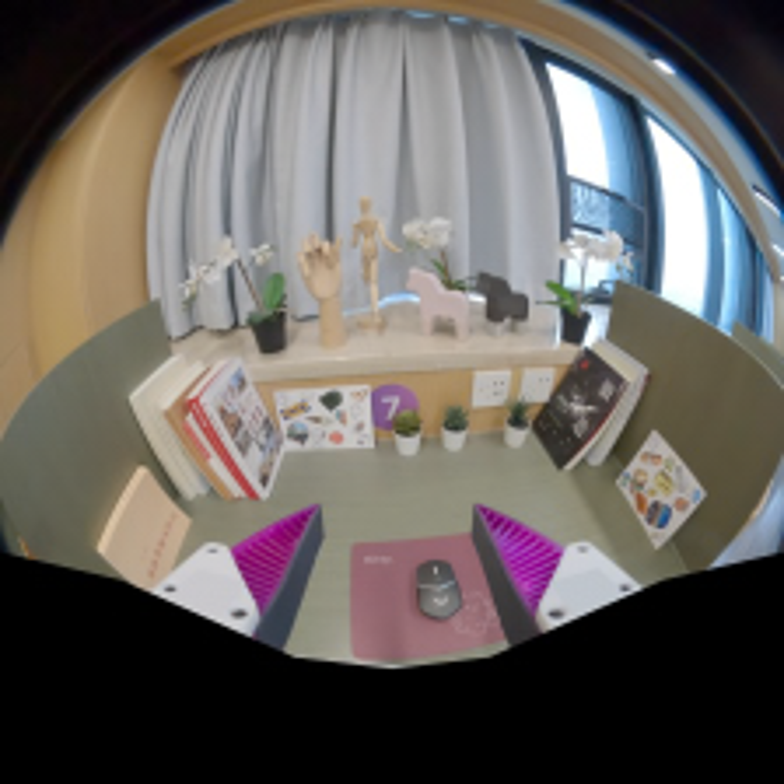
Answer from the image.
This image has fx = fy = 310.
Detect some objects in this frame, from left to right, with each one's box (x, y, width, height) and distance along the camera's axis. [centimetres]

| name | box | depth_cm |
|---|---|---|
| white orchid plant | [178, 238, 109, 84] | 62.3 |
| sticker sheet | [273, 385, 101, 67] | 66.7 |
| wooden hand model | [298, 234, 48, 112] | 58.1 |
| maroon mouse pad | [350, 536, 154, 126] | 34.3 |
| wooden mannequin figure | [354, 196, 48, 136] | 64.9 |
| purple round sign | [371, 385, 49, 45] | 66.6 |
| small potted plant | [392, 410, 28, 45] | 65.1 |
| white orchid plant | [402, 217, 70, 73] | 65.2 |
| pink animal figurine | [406, 266, 63, 74] | 65.8 |
| black computer mouse | [416, 560, 46, 60] | 34.8 |
| small potted plant | [441, 406, 28, 46] | 65.1 |
| white power outlet | [472, 371, 39, 39] | 66.8 |
| black animal figurine | [476, 273, 52, 53] | 65.6 |
| small potted plant | [504, 399, 24, 49] | 67.4 |
| white power outlet | [522, 368, 31, 34] | 67.3 |
| book | [532, 346, 94, 123] | 59.2 |
| white orchid plant | [539, 231, 95, 87] | 47.7 |
| book | [584, 340, 67, 126] | 50.5 |

